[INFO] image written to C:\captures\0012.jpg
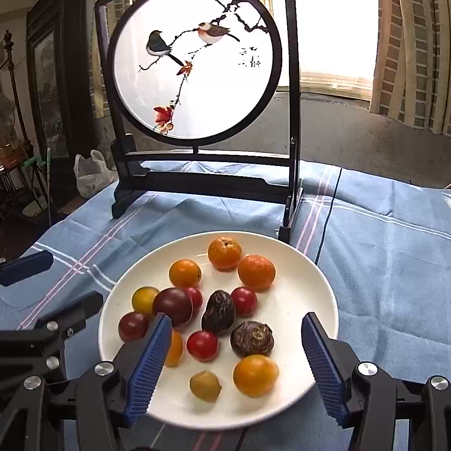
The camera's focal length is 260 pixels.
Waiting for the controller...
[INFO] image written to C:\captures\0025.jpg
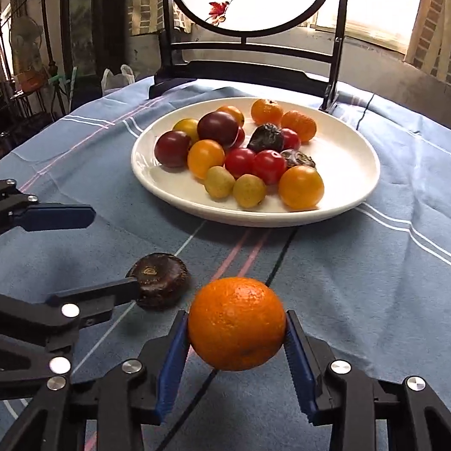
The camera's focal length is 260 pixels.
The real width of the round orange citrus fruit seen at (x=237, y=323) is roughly 1.7 inches.
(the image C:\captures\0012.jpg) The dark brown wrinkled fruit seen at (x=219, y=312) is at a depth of 9.9 inches.
